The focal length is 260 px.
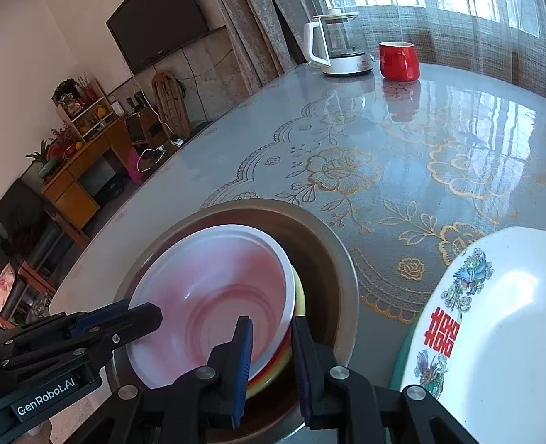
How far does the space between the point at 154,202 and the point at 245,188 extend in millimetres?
159

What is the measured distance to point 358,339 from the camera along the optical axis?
0.148m

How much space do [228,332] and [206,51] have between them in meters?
1.613

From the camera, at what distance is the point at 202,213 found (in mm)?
201

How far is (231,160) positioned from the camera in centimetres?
36.5

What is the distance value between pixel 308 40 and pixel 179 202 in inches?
18.05

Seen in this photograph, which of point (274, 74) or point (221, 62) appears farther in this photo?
point (221, 62)

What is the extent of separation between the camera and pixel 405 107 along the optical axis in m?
0.353

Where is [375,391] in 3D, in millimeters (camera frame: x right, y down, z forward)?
(34, 54, 65)

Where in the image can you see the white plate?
(526,359)

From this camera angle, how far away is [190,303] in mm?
175

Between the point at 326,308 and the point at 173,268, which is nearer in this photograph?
the point at 326,308

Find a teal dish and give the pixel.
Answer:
(399,359)

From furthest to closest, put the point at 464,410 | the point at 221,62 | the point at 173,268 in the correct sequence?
the point at 221,62, the point at 173,268, the point at 464,410

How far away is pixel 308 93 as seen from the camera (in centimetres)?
49.5

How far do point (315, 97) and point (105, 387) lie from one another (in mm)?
561

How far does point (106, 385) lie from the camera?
6.58 inches

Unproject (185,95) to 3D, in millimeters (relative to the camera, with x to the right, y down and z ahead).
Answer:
(-612, -922, 1598)

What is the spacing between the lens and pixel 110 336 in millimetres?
107
